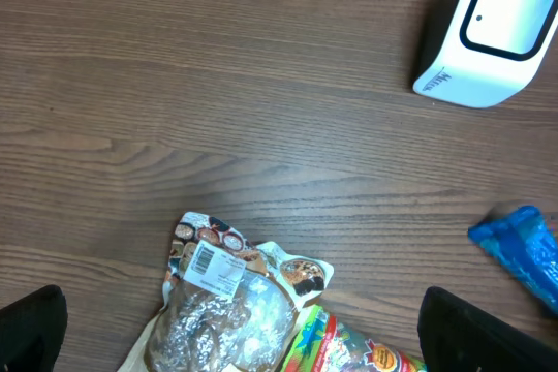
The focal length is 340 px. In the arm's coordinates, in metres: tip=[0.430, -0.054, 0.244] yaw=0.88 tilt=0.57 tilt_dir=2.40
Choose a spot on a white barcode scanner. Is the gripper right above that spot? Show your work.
White barcode scanner: pixel (488, 35)
Where the gripper would land: (229, 249)
Gap right in the image ≈ 0.229 m
Gap up in the image ≈ 0.193 m
Image right, in the arm's axes = (cos(yaw), sin(yaw)) = (cos(0.88), sin(0.88)) = (0.637, 0.771)
Image up, in the arm's axes = (-sin(yaw), cos(yaw)) = (-0.771, 0.637)
Move = gap right × image right + gap up × image up = 0.229 × (0.637, 0.771) + 0.193 × (-0.771, 0.637) = (-0.003, 0.300) m
Target = tip + move = (0.430, -0.054) + (-0.003, 0.300) = (0.427, 0.246) m
Length of the move = √((-0.003)² + 0.300²) = 0.300 m
Lined up (within 0.02 m)? 0.300 ≥ 0.02, so no
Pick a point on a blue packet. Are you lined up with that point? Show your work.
Blue packet: pixel (516, 238)
Where the gripper would land: (229, 249)
Gap right in the image ≈ 0.280 m
Gap up in the image ≈ 0.012 m
Image right, in the arm's axes = (cos(yaw), sin(yaw)) = (cos(0.88), sin(0.88)) = (0.637, 0.771)
Image up, in the arm's axes = (-sin(yaw), cos(yaw)) = (-0.771, 0.637)
Move = gap right × image right + gap up × image up = 0.280 × (0.637, 0.771) + 0.012 × (-0.771, 0.637) = (0.169, 0.224) m
Target = tip + move = (0.430, -0.054) + (0.169, 0.224) = (0.599, 0.170) m
Length of the move = √(0.169² + 0.224²) = 0.281 m
Lined up (within 0.02 m)? 0.281 ≥ 0.02, so no
